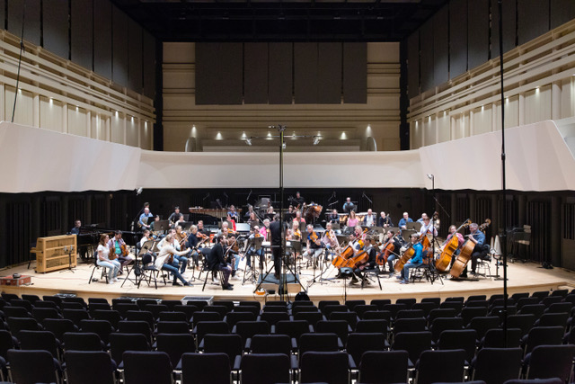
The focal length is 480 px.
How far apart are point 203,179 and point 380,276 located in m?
11.9

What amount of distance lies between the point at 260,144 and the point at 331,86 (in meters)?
5.14

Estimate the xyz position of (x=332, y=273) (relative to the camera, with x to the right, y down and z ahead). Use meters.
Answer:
(1.37, 2.47, 14.43)

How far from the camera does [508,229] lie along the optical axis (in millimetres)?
16141

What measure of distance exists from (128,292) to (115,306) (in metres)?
3.49

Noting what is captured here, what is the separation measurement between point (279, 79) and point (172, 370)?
2354 centimetres

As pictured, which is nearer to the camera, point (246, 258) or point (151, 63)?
point (246, 258)

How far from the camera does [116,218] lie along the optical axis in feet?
73.5

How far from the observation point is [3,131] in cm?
1228

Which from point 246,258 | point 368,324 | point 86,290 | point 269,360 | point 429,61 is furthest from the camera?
point 429,61

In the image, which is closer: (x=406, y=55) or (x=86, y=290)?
(x=86, y=290)

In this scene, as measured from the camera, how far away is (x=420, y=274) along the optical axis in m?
13.7

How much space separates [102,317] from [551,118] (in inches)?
555

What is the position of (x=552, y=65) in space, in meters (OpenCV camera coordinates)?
(8.18, -3.90, 14.73)

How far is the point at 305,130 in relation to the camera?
1080 inches

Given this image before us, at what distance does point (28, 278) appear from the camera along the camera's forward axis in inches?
488

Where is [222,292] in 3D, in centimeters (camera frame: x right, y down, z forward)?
(-157, 243, 1155)

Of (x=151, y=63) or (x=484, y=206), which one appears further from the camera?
(x=151, y=63)

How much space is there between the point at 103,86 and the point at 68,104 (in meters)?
2.77

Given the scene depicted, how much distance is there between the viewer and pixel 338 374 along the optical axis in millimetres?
4469

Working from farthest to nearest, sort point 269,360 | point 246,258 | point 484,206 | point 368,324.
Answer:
1. point 484,206
2. point 246,258
3. point 368,324
4. point 269,360

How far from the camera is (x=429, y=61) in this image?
24.0 m

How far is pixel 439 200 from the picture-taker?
23.5 meters
